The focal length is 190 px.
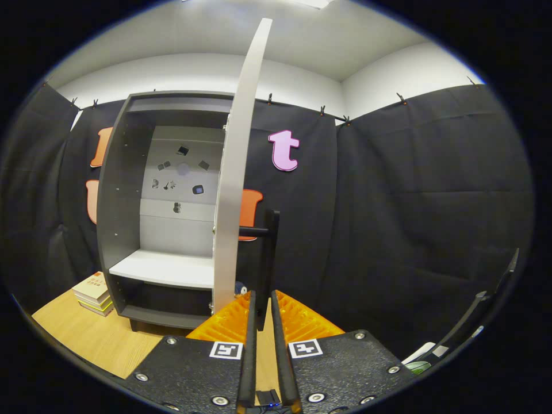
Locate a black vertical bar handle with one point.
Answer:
(269, 247)

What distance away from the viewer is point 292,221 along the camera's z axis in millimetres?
1006

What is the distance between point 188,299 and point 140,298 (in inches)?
7.87

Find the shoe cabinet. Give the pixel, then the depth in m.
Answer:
[119, 190], 0.436 m

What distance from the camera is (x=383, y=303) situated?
0.73 metres

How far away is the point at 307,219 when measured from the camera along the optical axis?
1.02 meters

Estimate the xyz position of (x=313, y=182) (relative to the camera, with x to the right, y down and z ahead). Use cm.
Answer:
(21.1, -15.7, 103.3)

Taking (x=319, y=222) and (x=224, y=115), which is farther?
(x=319, y=222)

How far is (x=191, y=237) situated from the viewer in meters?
0.68

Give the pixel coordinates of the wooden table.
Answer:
[84,333]

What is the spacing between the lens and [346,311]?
0.89 metres

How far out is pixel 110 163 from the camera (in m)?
0.36

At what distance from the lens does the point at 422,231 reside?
25.63 inches

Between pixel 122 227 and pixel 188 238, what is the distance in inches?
10.71

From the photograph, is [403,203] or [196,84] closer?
[403,203]

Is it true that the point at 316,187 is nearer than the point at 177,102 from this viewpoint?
No

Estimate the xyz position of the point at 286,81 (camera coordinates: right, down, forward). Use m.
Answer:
(0.112, -1.188, 1.228)

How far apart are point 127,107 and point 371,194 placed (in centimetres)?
114.1

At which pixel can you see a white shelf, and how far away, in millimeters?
(165, 269), 471 millimeters

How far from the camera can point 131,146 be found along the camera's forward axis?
45.8 centimetres

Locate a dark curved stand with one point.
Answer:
(487, 310)

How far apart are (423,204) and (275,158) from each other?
31.55 inches
